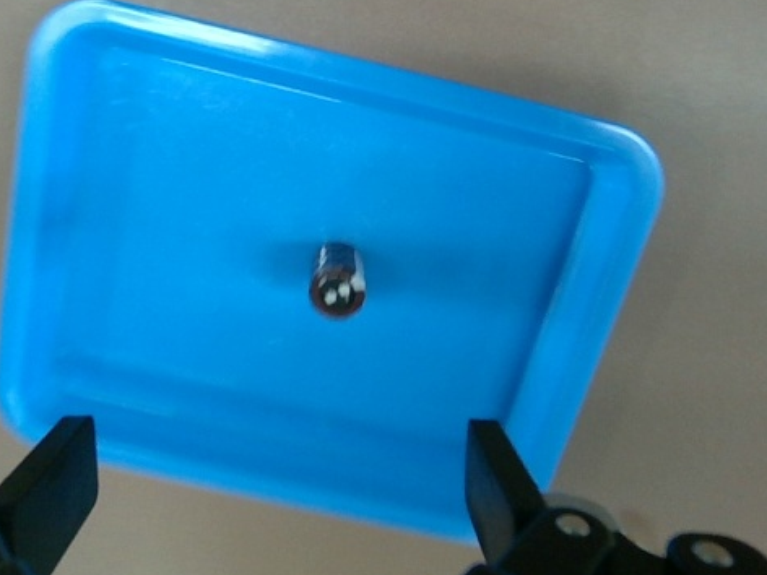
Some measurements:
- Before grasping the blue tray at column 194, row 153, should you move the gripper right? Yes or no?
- no
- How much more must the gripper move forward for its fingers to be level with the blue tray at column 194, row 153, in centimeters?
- 19.6 cm
